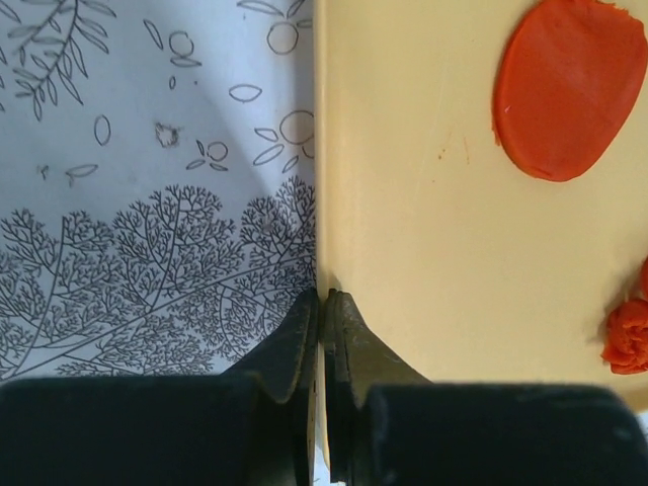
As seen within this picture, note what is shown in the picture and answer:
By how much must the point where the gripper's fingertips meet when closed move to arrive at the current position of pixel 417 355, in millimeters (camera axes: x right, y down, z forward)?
(36, 25, 25)

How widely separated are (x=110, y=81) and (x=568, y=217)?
0.539ft

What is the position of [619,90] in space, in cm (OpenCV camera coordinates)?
(10.3, -5.3, 14.8)

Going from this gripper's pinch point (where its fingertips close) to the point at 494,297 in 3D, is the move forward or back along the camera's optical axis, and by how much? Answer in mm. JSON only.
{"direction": "forward", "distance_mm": 25}

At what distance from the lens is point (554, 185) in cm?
16.1

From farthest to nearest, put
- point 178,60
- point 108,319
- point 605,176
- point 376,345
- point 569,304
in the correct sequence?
1. point 569,304
2. point 605,176
3. point 108,319
4. point 178,60
5. point 376,345

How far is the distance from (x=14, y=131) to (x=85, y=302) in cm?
5.1

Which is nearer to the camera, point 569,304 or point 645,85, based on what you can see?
point 645,85

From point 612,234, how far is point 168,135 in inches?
6.96

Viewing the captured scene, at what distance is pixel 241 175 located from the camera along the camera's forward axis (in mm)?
129

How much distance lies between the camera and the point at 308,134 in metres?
0.130

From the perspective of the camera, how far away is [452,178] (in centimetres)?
14.7

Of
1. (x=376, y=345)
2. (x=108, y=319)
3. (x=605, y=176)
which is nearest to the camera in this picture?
(x=376, y=345)

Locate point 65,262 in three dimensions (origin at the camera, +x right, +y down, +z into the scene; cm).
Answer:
(-7.4, 0.6, 12.5)

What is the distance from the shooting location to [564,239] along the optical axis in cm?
17.3

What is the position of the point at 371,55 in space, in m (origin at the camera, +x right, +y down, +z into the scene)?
(0.014, -0.054, 0.125)

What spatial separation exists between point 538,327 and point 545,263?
0.105 ft

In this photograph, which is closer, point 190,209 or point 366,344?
point 366,344

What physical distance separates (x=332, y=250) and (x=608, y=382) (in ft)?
0.582

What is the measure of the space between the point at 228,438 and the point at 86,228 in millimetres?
111

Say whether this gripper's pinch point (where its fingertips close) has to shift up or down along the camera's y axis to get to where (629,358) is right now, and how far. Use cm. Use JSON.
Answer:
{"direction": "down", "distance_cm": 3.5}

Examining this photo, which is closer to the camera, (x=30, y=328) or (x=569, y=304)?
(x=30, y=328)

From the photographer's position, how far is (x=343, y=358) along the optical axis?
0.086 metres

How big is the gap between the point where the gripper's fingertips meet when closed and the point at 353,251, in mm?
20

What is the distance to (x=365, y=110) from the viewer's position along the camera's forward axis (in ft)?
0.427

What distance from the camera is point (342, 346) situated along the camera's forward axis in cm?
9.3

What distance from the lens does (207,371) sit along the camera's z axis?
0.499 feet
